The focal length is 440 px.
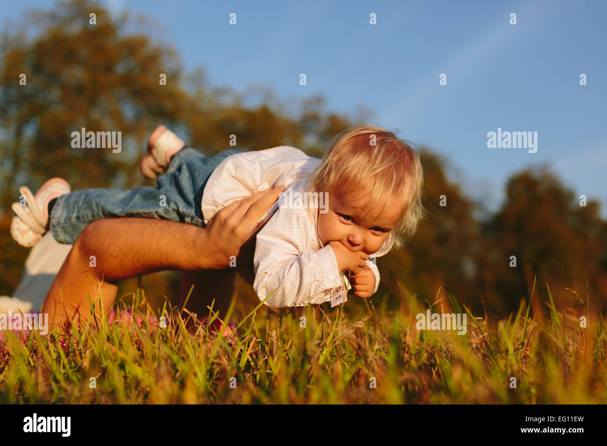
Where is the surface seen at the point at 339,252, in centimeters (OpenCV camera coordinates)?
(19, 16, 236)

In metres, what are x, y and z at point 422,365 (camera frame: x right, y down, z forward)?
(0.51, 0.61, 1.88)

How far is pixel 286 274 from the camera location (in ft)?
7.09

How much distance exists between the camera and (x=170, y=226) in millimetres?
2639

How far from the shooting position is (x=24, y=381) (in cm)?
168

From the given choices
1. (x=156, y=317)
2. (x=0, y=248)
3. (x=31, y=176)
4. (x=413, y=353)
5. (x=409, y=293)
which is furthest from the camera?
(x=31, y=176)

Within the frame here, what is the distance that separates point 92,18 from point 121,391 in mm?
5713

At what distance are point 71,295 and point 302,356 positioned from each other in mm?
1610

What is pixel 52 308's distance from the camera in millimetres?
2611

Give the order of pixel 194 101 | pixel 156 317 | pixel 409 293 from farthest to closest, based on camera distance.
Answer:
pixel 194 101 > pixel 409 293 > pixel 156 317

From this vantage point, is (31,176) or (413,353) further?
(31,176)

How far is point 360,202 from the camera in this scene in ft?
7.57

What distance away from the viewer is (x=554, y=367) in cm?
150

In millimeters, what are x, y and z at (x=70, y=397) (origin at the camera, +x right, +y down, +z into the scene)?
(-790, 592, 1482)

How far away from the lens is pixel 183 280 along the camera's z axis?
3570 millimetres

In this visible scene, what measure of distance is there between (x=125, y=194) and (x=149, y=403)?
1.88m

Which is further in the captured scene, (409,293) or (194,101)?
(194,101)

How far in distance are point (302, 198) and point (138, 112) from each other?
54.5ft

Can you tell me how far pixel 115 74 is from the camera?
54.7 feet

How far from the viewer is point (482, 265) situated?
17516 mm

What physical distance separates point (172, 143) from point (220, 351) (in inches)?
77.2

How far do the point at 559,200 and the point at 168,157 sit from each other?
20345 millimetres

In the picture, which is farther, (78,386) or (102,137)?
(102,137)
